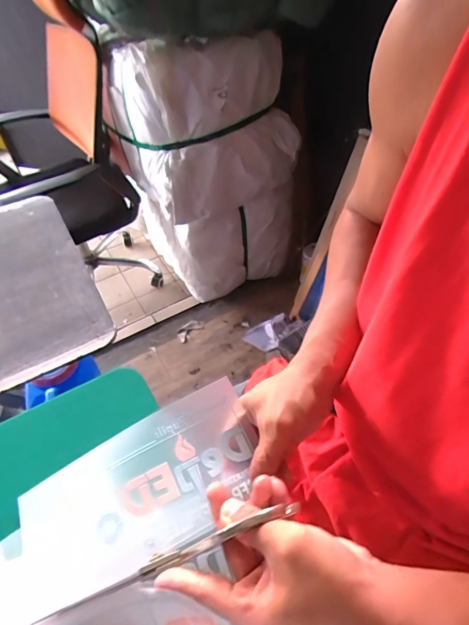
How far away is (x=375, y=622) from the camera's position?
0.745 ft

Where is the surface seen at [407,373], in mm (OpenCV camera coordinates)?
(140, 49, 305)

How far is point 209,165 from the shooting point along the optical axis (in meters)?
1.154

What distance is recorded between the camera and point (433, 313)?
0.893 feet

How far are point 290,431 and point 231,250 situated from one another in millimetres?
1169

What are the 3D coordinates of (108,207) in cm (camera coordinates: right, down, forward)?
(-45.7, -38.0, 136.3)

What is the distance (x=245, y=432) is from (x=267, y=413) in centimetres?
4.0

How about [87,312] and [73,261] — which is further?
[73,261]

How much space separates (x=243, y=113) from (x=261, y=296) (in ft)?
2.370

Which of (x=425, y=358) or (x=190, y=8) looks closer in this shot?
(x=425, y=358)

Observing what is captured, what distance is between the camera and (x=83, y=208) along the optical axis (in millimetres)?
1271

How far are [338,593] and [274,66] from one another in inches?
49.92

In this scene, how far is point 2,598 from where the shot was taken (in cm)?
32.5

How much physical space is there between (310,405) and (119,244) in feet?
5.941

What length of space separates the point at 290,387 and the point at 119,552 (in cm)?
20.6

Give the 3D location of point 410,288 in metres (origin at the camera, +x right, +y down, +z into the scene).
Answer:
(0.127, -0.017, 0.273)

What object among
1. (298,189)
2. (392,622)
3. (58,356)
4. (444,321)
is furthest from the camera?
(298,189)

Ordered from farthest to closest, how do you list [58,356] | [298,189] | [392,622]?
[298,189] → [58,356] → [392,622]

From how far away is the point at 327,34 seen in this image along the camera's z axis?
109.4 centimetres

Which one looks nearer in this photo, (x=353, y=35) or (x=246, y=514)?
(x=246, y=514)

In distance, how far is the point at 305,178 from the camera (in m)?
1.430

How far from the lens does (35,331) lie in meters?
0.513

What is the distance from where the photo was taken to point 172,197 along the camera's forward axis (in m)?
1.171
